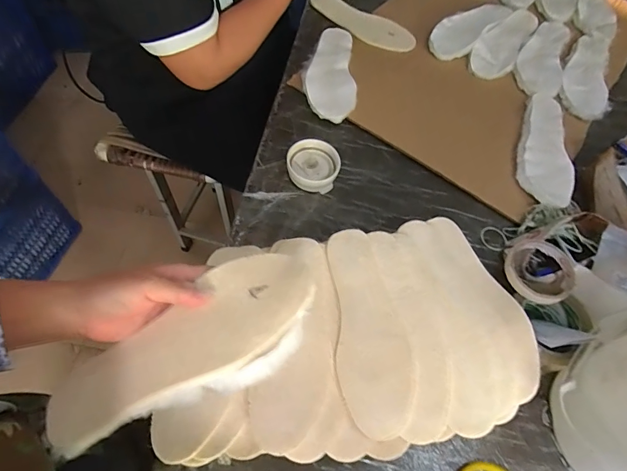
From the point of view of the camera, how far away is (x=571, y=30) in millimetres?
860

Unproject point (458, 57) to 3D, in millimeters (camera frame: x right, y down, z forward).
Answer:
(295, -362, 801)

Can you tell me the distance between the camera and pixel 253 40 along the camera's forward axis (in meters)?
0.658

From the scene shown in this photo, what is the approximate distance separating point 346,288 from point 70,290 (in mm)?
299

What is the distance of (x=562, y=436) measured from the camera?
18.39 inches

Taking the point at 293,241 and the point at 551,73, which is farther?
the point at 551,73

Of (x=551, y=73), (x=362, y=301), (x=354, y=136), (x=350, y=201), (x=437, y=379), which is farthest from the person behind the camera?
(x=551, y=73)

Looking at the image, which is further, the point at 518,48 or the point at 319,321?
the point at 518,48

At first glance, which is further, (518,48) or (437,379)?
(518,48)

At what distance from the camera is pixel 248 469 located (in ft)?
1.445

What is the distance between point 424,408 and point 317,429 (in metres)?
0.118

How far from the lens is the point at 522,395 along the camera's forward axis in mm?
452

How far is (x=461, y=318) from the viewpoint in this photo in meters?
0.480

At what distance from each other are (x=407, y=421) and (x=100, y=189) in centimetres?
140.9

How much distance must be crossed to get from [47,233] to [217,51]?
3.113 feet

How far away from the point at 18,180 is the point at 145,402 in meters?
1.080

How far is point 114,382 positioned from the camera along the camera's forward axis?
0.328 meters

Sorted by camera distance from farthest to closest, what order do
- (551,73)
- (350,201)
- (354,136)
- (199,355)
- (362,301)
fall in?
(551,73) > (354,136) > (350,201) > (362,301) > (199,355)

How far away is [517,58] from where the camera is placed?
31.58 inches

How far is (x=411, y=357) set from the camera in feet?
1.474

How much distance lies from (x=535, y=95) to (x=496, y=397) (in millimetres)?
590

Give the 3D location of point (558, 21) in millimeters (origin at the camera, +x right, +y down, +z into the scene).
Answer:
(543, -473, 872)

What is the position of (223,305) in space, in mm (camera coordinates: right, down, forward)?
(-81, 62, 351)
